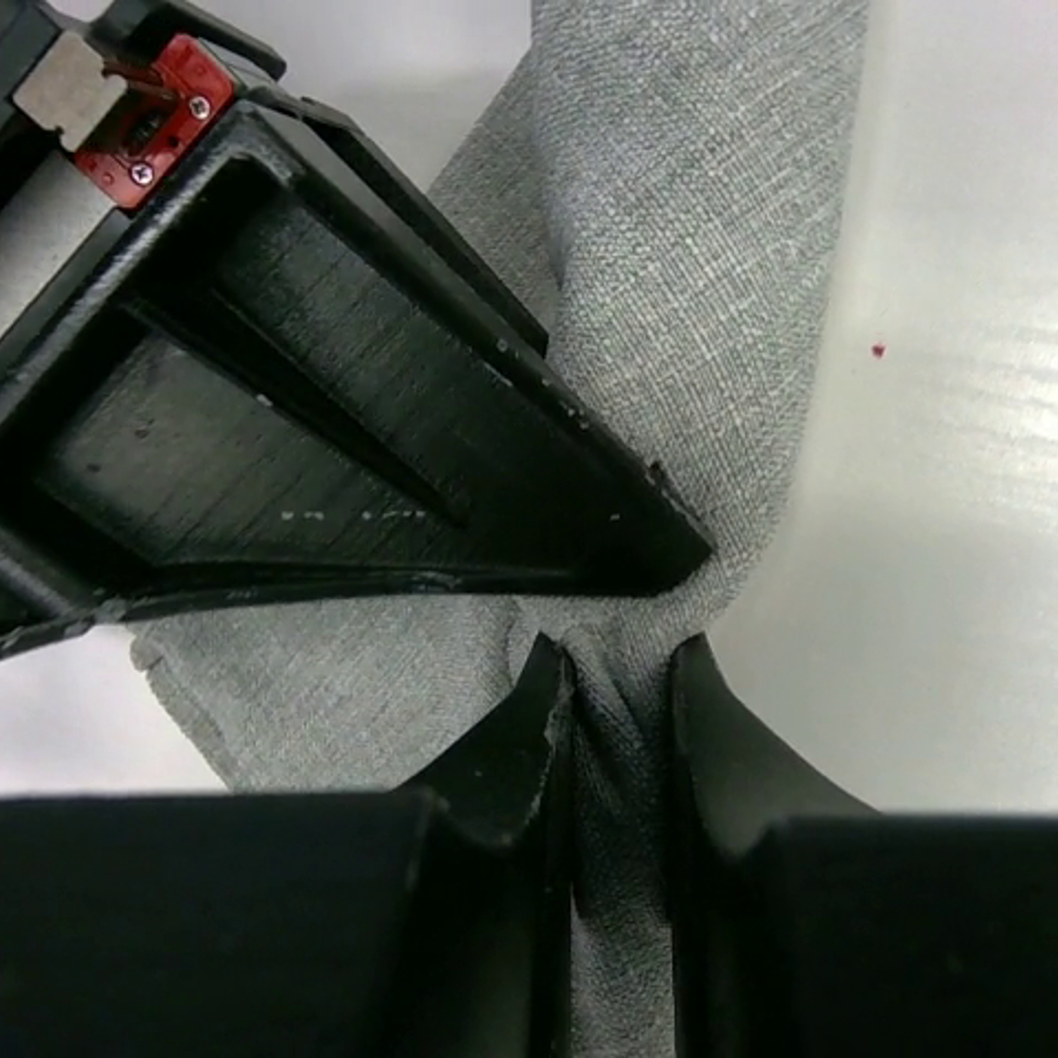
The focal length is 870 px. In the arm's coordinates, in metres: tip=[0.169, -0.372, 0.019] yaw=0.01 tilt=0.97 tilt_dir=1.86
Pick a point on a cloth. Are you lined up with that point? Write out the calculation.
Cloth: pixel (649, 181)
Going straight down, the gripper lands at: (647, 636)
Gap right in the picture ~ 0.013 m
Gap up in the picture ~ 0.071 m
Picture right, in the arm's axes = (cos(yaw), sin(yaw)) = (cos(0.01), sin(0.01)) = (1.000, 0.010)
Picture up, in the arm's axes = (-sin(yaw), cos(yaw)) = (-0.010, 1.000)
Move = gap right * picture right + gap up * picture up = 0.013 * (1.000, 0.010) + 0.071 * (-0.010, 1.000) = (0.012, 0.071) m
Target = tip + move = (0.169, -0.372) + (0.012, 0.071) = (0.181, -0.301) m
Length of the move = sqrt(0.012**2 + 0.071**2) = 0.072 m
Lined up (within 0.02 m)? 0.072 >= 0.02, so no
